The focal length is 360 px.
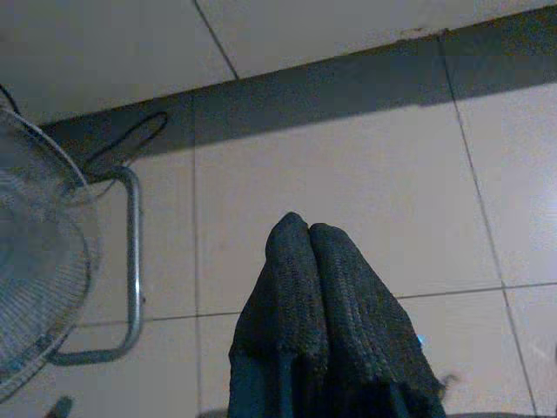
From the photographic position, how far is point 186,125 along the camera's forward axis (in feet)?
2.695

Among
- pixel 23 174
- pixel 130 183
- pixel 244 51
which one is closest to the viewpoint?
pixel 23 174

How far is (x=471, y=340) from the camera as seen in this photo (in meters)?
0.589

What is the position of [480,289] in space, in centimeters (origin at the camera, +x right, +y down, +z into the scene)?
(33.9, 13.9, 60.5)

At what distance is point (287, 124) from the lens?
76.3 cm

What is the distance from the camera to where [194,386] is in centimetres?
67.9

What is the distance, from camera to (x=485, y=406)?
56.3 cm

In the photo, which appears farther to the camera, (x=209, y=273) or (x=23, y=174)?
(x=209, y=273)

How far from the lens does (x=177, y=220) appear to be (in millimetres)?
770

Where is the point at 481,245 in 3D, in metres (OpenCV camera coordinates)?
(0.349, 0.064, 0.621)

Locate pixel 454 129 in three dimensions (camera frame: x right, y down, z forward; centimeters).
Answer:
(33.1, -15.2, 68.0)

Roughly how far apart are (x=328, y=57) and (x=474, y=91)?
29.2cm

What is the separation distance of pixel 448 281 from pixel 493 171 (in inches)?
8.70

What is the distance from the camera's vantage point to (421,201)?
66.2cm

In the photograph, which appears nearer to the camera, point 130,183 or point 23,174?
point 23,174

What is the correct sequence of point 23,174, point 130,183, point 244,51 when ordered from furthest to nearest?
point 130,183
point 244,51
point 23,174

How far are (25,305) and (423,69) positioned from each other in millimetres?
818

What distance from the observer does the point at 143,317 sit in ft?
2.392

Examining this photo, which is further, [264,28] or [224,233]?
[224,233]

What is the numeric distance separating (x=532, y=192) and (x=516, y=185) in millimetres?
28

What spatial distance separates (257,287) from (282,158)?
2.250ft

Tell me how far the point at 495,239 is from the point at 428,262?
0.120 m

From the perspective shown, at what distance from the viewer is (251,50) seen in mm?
665
